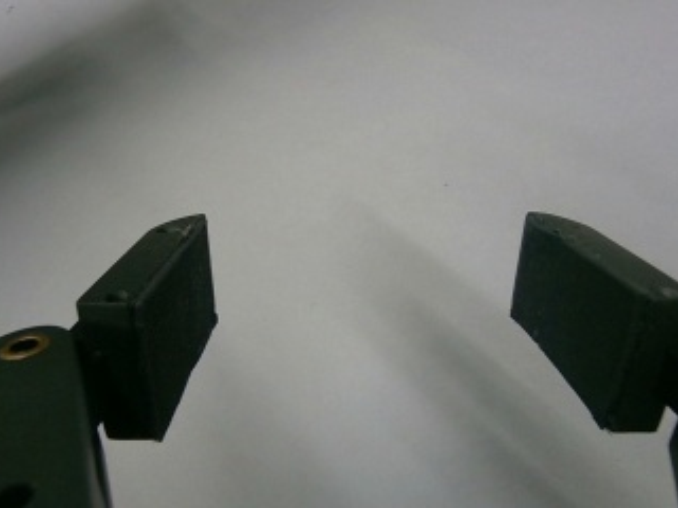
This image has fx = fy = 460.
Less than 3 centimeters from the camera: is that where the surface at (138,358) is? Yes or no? No.
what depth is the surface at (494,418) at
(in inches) 5.3 inches.
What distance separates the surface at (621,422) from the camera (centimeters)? 7.7 centimeters.
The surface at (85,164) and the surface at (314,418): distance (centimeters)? 18.6 centimeters.
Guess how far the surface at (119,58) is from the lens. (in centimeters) 28.1 centimeters.
